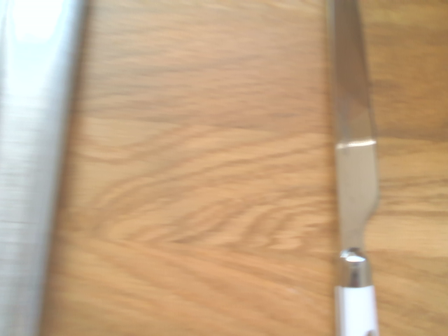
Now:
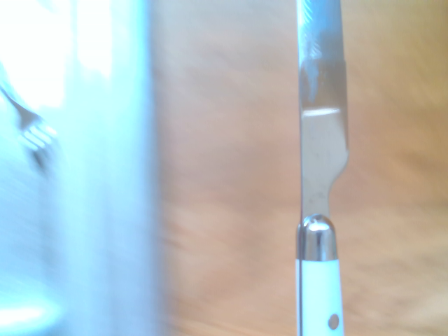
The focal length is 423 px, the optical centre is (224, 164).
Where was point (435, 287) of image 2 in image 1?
[381, 225]
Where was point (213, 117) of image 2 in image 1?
[151, 33]
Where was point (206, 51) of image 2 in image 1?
out of view
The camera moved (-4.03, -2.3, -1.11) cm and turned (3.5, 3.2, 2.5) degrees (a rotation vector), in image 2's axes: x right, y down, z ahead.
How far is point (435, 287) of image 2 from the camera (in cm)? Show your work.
Same point in image 1: (381, 225)
Lens distortion: small
Corrected for the turn = (381, 225) rotated by (-3.5, -3.2, -2.5) degrees = (359, 244)
Disparity in x = 359 - 435 = -76 px
Pixels from centre = 359 - 224 = 135 px
Depth = (focal length * move right - pixels from centre * move ahead) / disparity = (423 * (-4.03) - 135 * (-1.11)) / (-76) = (-1704.69 - (-149.85)) / (-76) = -1554.84 / (-76) = 20.5 cm
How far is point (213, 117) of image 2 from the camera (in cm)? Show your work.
Same point in image 1: (151, 33)
Lens distortion: small
Corrected for the turn = (151, 33) rotated by (-3.5, -3.2, -2.5) degrees = (123, 63)
Disparity in x = 123 - 213 = -90 px
Pixels from centre = 123 - 224 = -101 px
Depth = (focal length * move right - pixels from centre * move ahead) / disparity = (423 * (-4.03) - (-101) * (-1.11)) / (-90) = (-1704.69 - 112.11) / (-90) = -1816.8 / (-90) = 20.2 cm
